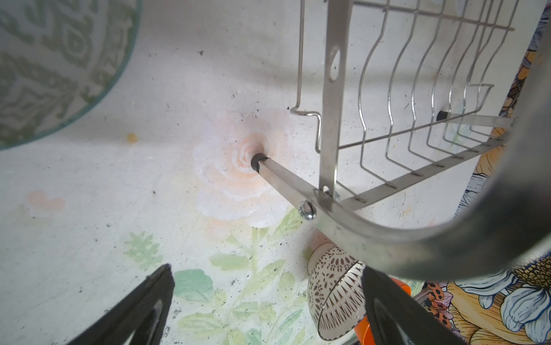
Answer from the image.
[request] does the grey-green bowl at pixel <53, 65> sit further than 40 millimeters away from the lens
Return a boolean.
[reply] True
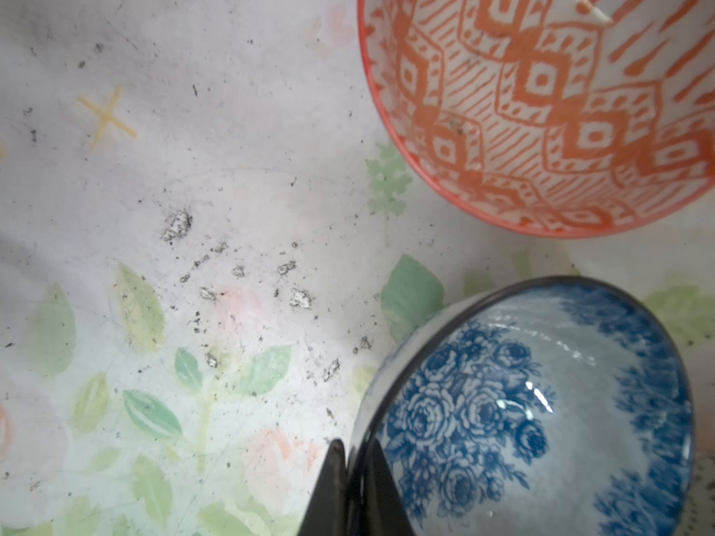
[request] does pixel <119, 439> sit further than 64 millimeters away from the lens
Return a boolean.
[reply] True
